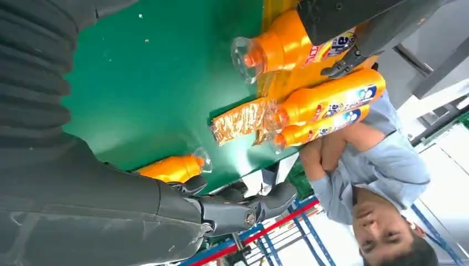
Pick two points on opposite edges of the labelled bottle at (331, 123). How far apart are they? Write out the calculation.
Actual size ≈ 26.8 cm
Edges: (273, 142), (368, 112)
Size in the image = √((368 − 273)² + (142 − 112)²) = 100 px
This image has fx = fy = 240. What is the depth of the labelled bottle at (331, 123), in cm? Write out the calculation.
Depth = focal length × actual size / size in the image = 240 × 26.8 / 100 = 64.3 cm
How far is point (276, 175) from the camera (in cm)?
91.1
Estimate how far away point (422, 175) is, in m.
0.650
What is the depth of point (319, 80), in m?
0.529
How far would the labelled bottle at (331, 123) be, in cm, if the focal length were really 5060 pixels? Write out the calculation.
Depth = focal length × actual size / size in the image = 5060 × 26.8 / 100 = 1356.1 cm
